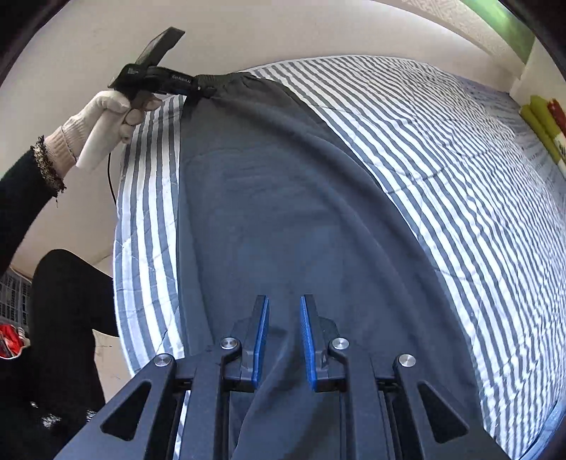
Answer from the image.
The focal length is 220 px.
Give a pixel on any pants, and its distance along the optical axis in cm. Not visible? Then just say n/a. -> (283, 212), 20.9 centimeters
Seen from the camera, which is farther off, pixel (382, 66) or pixel (126, 358)? -> pixel (382, 66)
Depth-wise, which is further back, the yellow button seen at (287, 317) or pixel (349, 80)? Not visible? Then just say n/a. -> n/a
Need to know how much deeper pixel (408, 207) is than pixel (436, 302). -> 5.7 centimeters
